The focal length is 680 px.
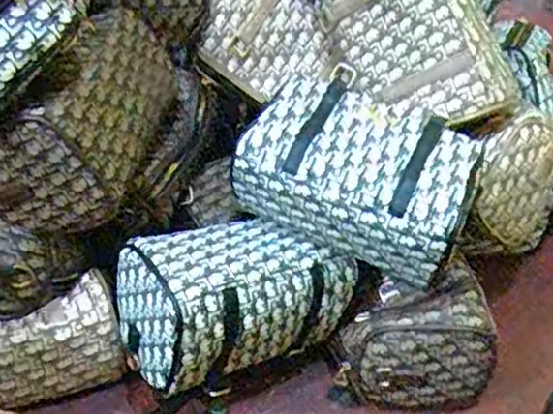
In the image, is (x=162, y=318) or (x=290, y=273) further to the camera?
(x=290, y=273)

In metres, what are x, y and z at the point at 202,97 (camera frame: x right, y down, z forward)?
(-0.090, -0.134, 0.830)

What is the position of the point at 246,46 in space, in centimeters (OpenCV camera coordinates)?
(-3.6, -19.2, 81.4)

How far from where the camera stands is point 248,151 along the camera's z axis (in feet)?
2.20

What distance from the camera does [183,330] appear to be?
0.59 meters

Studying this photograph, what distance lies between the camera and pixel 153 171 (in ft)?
2.37

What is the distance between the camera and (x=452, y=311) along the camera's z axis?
67.2cm

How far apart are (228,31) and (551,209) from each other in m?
0.49

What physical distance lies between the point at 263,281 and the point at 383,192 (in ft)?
0.46

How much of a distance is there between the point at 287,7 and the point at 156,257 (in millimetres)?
377

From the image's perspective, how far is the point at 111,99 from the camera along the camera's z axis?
64.2 centimetres

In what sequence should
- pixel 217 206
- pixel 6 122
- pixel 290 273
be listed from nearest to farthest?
pixel 6 122
pixel 290 273
pixel 217 206

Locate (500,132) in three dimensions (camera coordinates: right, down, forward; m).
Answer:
(0.242, -0.081, 0.749)

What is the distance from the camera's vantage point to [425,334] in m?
0.67

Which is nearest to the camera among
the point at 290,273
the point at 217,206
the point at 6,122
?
the point at 6,122

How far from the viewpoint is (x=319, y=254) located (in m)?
0.70

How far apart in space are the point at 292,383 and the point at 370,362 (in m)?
0.11

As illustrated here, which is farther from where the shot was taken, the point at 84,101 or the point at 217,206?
the point at 217,206

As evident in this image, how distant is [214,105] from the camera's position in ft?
2.73

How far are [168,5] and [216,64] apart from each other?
0.09m

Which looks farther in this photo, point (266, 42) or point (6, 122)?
point (266, 42)

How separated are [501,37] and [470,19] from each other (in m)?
0.55

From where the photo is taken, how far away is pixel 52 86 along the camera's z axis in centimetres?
57.5
